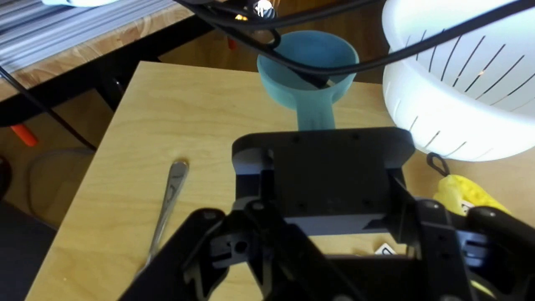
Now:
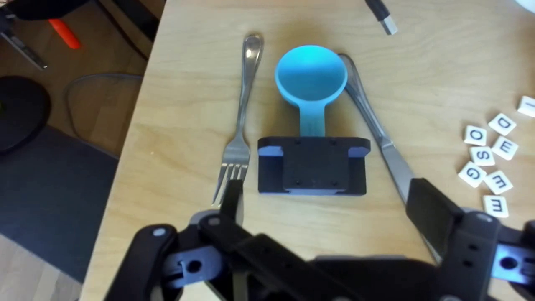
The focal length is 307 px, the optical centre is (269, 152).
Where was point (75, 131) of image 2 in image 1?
[31, 208]
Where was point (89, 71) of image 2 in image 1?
[57, 146]
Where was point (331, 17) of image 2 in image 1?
hidden
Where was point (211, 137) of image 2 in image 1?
[124, 262]
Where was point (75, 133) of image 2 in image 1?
[30, 209]
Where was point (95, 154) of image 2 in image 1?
[48, 232]
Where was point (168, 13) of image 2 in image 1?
[108, 137]
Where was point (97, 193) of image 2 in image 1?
hidden
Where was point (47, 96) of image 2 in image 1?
[8, 170]
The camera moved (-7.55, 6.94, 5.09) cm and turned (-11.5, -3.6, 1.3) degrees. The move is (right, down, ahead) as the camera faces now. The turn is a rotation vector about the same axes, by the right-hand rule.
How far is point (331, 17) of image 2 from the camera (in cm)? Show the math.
Same point in image 1: hidden, so can't triangulate
Depth by eye ~ 36.7 cm
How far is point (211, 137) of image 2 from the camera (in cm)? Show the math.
Same point in image 1: (124, 262)
Lens distortion: small
With the camera's turn undone = (124, 262) rotated by (11.5, 3.6, -1.3) degrees = (155, 197)
Parallax in y = 197 - 137 = 60 px
Pixels from centre = 197 - 152 = 45 px
Depth = (focal length * move down - pixels from centre * move ahead) / parallax = (307 * 6.94 - 45 * 5.09) / 60 = (2130.58 - 229.05) / 60 = 1901.53 / 60 = 31.7 cm
